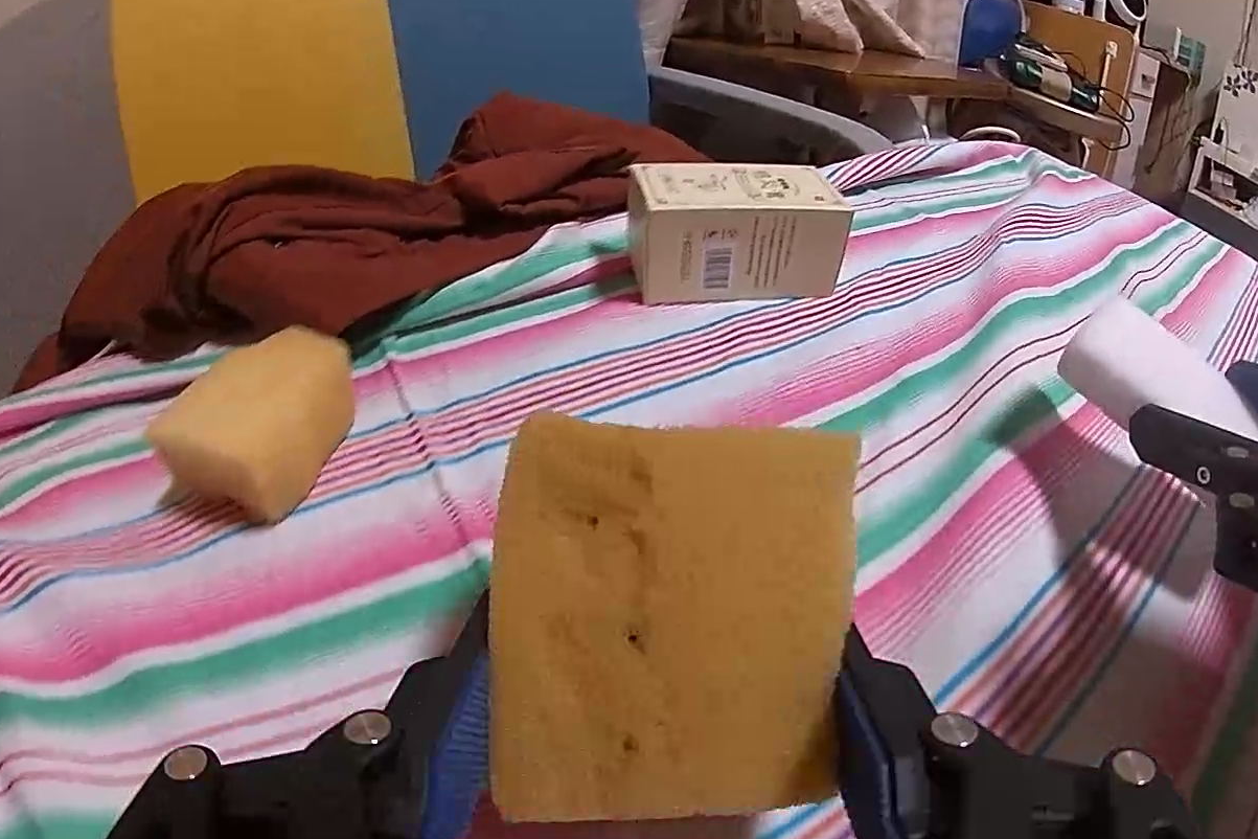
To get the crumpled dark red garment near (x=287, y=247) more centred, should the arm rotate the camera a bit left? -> yes
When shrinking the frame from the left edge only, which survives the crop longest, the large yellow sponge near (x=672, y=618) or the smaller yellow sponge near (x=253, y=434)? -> the large yellow sponge
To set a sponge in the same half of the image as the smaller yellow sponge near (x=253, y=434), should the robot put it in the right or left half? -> left
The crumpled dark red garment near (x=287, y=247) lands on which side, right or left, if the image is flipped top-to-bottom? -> left
